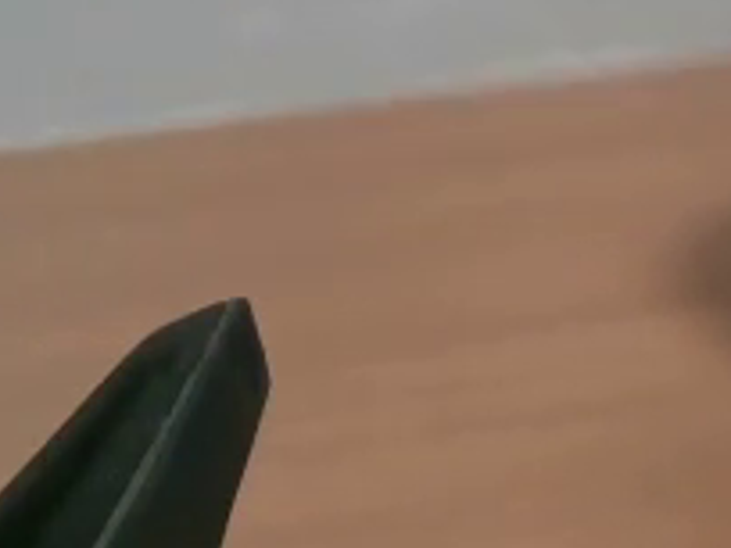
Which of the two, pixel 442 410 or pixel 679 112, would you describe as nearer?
pixel 442 410

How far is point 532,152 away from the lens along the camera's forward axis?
761mm

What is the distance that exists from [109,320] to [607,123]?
1.124ft

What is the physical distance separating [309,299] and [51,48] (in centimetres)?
32.6

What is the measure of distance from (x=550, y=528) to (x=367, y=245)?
0.259m

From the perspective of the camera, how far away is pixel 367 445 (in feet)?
1.757

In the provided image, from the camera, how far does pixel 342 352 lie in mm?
600

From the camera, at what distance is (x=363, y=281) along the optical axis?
65.7cm

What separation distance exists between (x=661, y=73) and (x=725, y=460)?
16.93 inches

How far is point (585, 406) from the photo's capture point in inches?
20.89

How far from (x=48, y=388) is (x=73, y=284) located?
99 millimetres

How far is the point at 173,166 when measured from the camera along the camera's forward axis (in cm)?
81.2

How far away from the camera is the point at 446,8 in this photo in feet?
2.839

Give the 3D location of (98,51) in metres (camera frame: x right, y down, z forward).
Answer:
(-0.175, -0.149, 0.870)

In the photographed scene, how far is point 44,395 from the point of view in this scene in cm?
60.9

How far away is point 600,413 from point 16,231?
403 millimetres

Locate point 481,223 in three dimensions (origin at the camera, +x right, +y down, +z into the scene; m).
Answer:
(0.069, -0.029, 0.688)

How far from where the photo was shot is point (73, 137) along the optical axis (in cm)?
88.1

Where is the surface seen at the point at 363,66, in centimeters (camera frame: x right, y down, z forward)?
(0.3, -14.9, 88.5)
